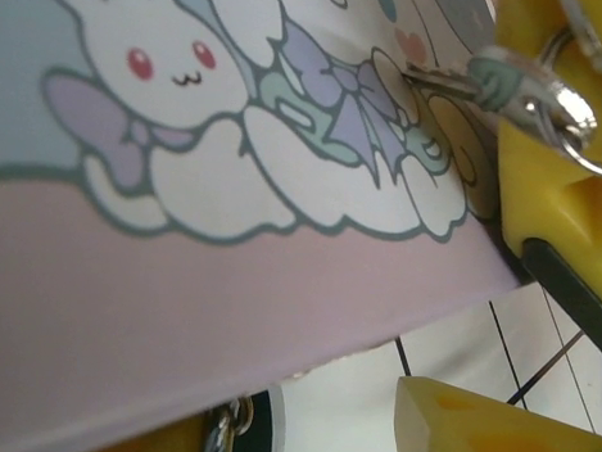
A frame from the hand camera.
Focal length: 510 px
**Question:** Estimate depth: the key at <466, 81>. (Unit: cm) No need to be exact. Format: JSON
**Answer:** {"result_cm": 6}

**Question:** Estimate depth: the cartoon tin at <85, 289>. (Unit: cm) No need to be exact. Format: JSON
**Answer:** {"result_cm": 3}

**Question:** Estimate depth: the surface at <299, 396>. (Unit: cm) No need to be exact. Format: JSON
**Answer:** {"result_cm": 14}

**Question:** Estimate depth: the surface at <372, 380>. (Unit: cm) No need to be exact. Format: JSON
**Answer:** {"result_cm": 17}

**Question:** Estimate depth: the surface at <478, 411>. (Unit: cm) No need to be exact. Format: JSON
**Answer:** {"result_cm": 8}

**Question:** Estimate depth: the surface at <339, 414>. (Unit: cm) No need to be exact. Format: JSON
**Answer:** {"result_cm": 15}

